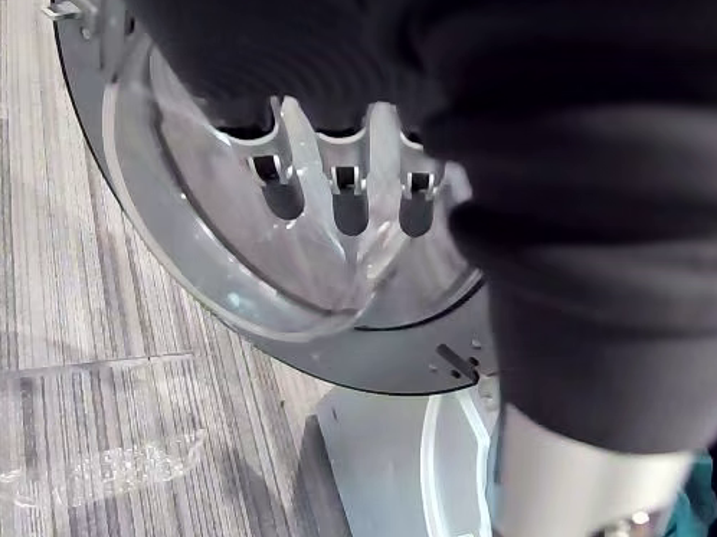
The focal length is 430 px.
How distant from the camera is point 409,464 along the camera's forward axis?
488 millimetres

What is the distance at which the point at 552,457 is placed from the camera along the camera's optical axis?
0.059 m

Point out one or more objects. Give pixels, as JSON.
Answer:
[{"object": "clear plastic sheet", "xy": [127, 470]}]

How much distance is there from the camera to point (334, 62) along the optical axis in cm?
7.7

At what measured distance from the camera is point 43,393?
21.34 inches

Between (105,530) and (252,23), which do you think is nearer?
(252,23)

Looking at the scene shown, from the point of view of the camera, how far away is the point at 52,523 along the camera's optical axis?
1.548ft

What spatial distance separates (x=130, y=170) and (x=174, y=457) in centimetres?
37.6

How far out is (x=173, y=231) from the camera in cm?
39.1

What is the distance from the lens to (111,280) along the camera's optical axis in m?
0.669

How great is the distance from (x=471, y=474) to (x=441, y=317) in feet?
0.637

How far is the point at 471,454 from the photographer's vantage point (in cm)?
41.3

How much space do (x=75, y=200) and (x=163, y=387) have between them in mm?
337

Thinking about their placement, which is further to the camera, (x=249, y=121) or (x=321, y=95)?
(x=249, y=121)

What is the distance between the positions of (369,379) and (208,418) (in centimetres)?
31.0

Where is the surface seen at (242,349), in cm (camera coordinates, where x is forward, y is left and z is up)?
(69.6, 18.2, -13.0)

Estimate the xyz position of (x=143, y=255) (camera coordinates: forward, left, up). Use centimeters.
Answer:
(71.7, 33.7, 1.8)

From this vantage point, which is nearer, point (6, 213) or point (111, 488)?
point (111, 488)
